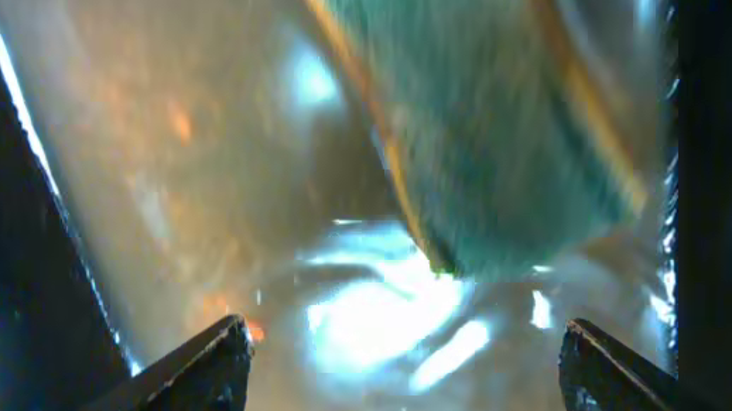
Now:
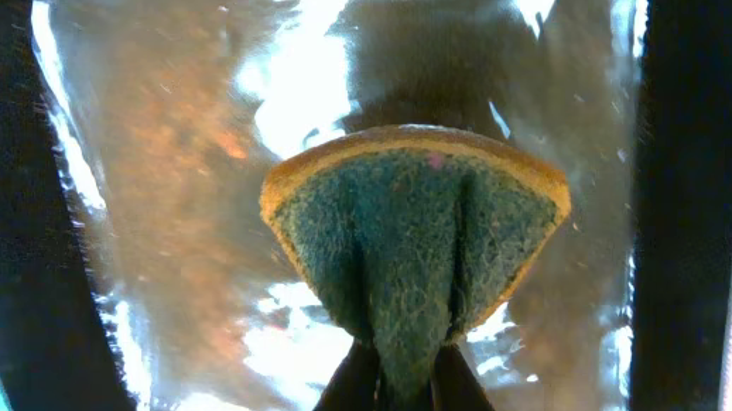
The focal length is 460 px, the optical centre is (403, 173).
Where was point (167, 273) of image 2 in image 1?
[138, 220]
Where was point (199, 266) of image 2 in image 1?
[171, 210]
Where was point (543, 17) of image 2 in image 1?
out of view
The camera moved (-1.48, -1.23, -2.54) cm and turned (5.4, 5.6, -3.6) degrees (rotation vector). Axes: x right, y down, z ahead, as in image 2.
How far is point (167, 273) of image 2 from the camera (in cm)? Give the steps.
Match in image 1: (138, 220)
Lens distortion: small
Without the rotation = (138, 220) rotated by (-5.4, -5.6, 3.6) degrees = (66, 249)
Disparity in x = 66 - 167 = -101 px
Pixels from centre = 66 - 403 = -337 px
Depth = (focal length × move right - pixels from centre × move ahead) / disparity = (460 × (-1.48) - (-337) × (-2.54)) / (-101) = (-680.8 - 855.98) / (-101) = -1536.78 / (-101) = 15.2 cm
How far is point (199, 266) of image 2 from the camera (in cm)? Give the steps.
Match in image 1: (171, 210)
Lens distortion: small
Without the rotation = (171, 210) rotated by (-5.4, -5.6, 3.6) degrees = (105, 240)
Disparity in x = 105 - 199 = -94 px
Pixels from centre = 105 - 403 = -298 px
Depth = (focal length × move right - pixels from centre × move ahead) / disparity = (460 × (-1.48) - (-298) × (-2.54)) / (-94) = (-680.8 - 756.92) / (-94) = -1437.72 / (-94) = 15.3 cm
